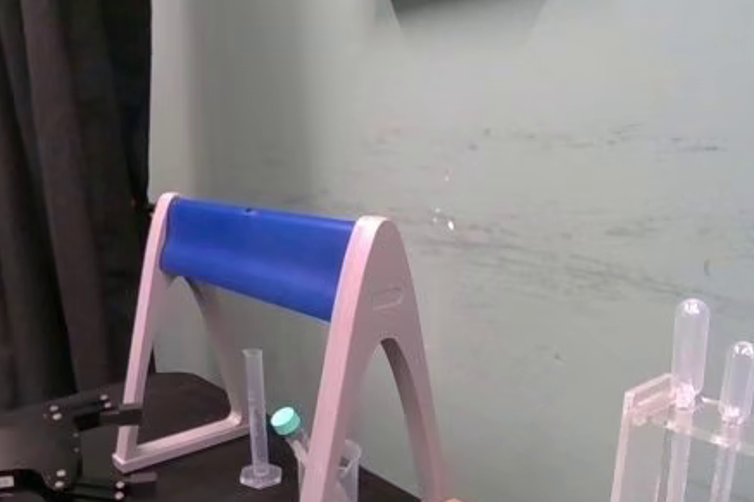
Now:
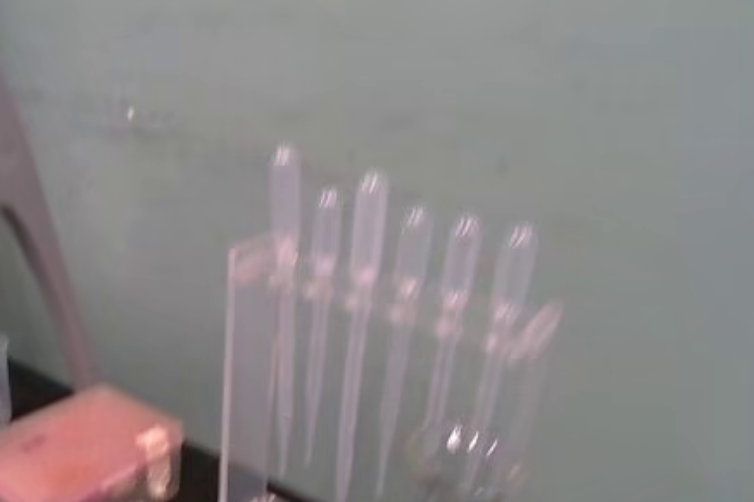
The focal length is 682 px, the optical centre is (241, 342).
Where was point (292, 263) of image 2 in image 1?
[691, 406]
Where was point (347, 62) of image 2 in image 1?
[704, 175]
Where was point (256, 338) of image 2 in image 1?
[642, 477]
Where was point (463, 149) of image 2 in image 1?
out of view
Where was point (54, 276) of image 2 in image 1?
[421, 398]
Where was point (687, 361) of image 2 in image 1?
out of view
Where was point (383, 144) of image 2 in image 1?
[750, 257]
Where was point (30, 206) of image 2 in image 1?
[409, 338]
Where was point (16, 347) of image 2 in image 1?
hidden
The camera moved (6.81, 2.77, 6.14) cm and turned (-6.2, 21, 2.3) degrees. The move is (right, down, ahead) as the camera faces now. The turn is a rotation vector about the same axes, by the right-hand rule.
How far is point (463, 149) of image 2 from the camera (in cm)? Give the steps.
Match in image 1: out of view, so can't triangulate
Depth by eye ≈ 58.7 cm
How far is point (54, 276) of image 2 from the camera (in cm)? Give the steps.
Match in image 1: (421, 398)
Lens distortion: small
Without the rotation = (421, 398) rotated by (6.2, -21, -2.3) degrees = (167, 321)
Parallax in x = 167 - 54 = 113 px
Pixels from centre = 167 - 241 = -74 px
Depth = (focal length · move right - pixels from centre · move ahead) / parallax = (682 · 6.81 - (-74) · 6.14) / 113 = (4644.42 - (-454.36)) / 113 = 5098.78 / 113 = 45.1 cm
